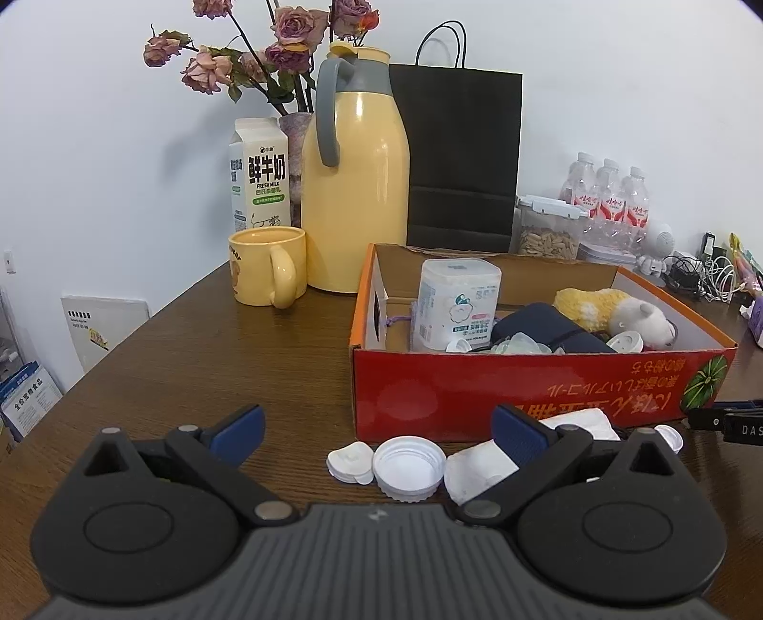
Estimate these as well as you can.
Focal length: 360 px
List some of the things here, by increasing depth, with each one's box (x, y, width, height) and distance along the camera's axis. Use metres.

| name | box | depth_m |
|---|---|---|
| white plastic lid | [373, 436, 73, 67] | 0.181 |
| white plastic lid | [326, 441, 48, 44] | 0.192 |
| red cardboard box | [350, 245, 386, 197] | 0.202 |
| white plastic lid | [607, 331, 37, 22] | 0.246 |
| white plastic lid | [422, 258, 79, 21] | 0.278 |
| yellow white plush toy | [553, 289, 123, 60] | 0.295 |
| yellow thermos jug | [301, 41, 109, 252] | 0.373 |
| yellow mug | [229, 226, 78, 83] | 0.379 |
| milk carton | [229, 118, 62, 113] | 0.461 |
| black paper bag | [390, 31, 132, 221] | 0.472 |
| flower vase | [278, 112, 34, 115] | 0.473 |
| white plastic lid | [532, 197, 52, 22] | 0.485 |
| clear plastic container | [517, 197, 71, 63] | 0.503 |
| white plastic lid | [579, 241, 57, 25] | 0.517 |
| plastic water bottle | [622, 167, 28, 62] | 0.537 |
| plastic water bottle | [559, 152, 39, 65] | 0.554 |

